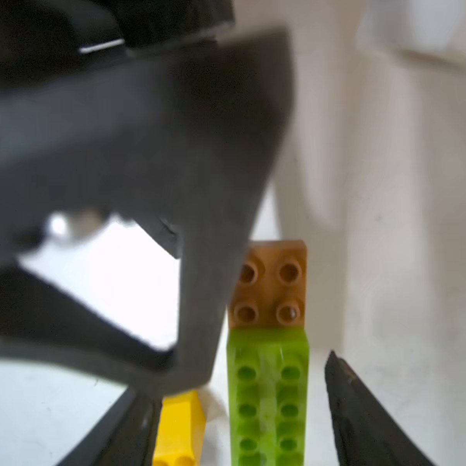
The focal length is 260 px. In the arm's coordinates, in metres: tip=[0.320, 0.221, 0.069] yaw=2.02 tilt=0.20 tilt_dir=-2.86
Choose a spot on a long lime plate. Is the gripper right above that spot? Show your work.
Long lime plate: at (268, 387)
Where the gripper would land: (241, 374)
Error right in the image ≈ 0.011 m
Error up in the image ≈ -0.007 m
Image right, in the arm's axes = (cos(yaw), sin(yaw)) = (cos(2.02), sin(2.02)) = (-0.434, 0.901)
Image up, in the arm's axes = (-sin(yaw), cos(yaw)) = (-0.901, -0.434)
Move = error right × image right + error up × image up = 0.011 × (-0.434, 0.901) + (-0.007) × (-0.901, -0.434) = (0.002, 0.013) m
Goal = tip + move = (0.320, 0.221) + (0.002, 0.013) = (0.322, 0.234) m
Distance to move = √(0.002² + 0.013²) = 0.013 m
Lined up (within 0.02 m)? 0.013 < 0.02, so yes
